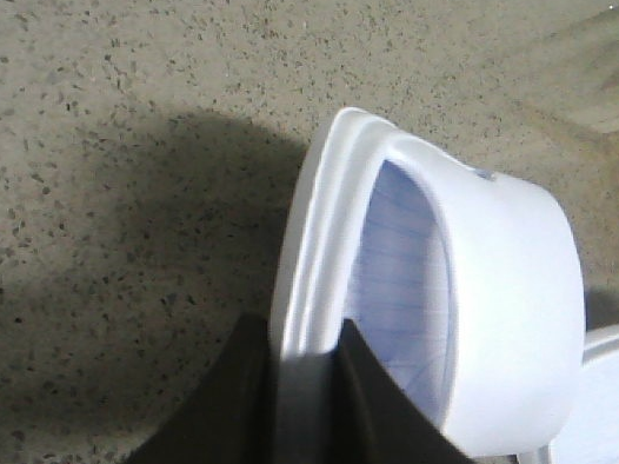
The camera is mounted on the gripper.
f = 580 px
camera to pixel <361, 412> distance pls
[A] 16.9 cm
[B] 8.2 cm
B
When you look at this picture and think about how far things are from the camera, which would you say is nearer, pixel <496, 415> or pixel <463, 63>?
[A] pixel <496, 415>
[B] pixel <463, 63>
A
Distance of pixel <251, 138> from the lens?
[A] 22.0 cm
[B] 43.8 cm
A
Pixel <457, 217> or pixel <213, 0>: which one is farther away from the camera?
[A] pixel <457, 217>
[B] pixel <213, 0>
B
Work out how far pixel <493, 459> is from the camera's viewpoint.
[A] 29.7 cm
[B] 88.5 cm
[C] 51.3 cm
A
